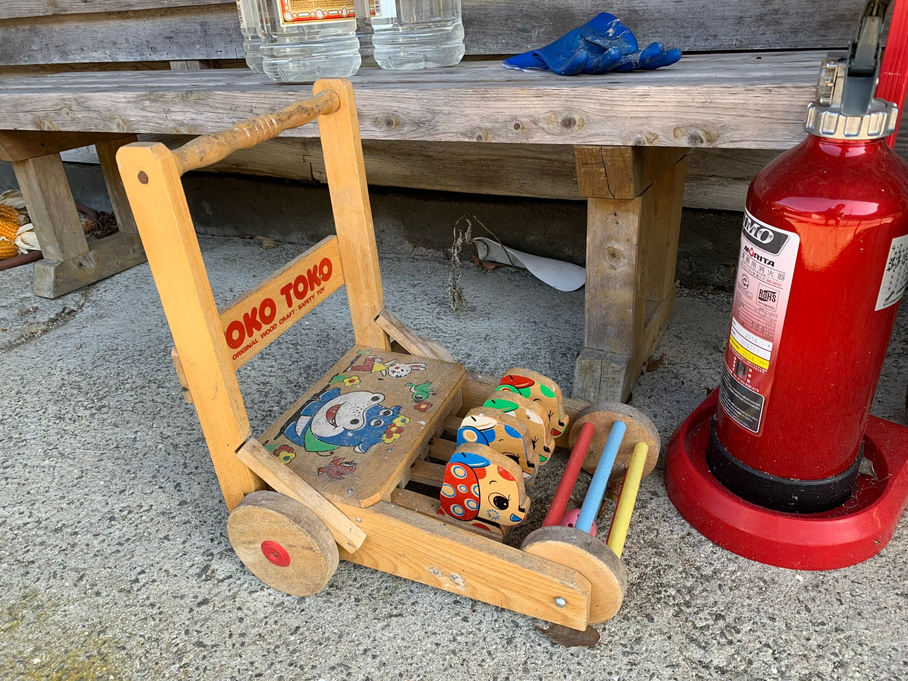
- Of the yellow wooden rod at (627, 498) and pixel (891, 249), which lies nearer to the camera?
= pixel (891, 249)
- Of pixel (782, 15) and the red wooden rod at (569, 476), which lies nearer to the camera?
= red wooden rod at (569, 476)
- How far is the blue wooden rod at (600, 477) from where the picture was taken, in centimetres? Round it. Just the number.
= 84
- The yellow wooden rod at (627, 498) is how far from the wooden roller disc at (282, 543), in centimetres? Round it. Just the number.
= 31
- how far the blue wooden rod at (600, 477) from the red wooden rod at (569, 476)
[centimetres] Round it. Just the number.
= 3
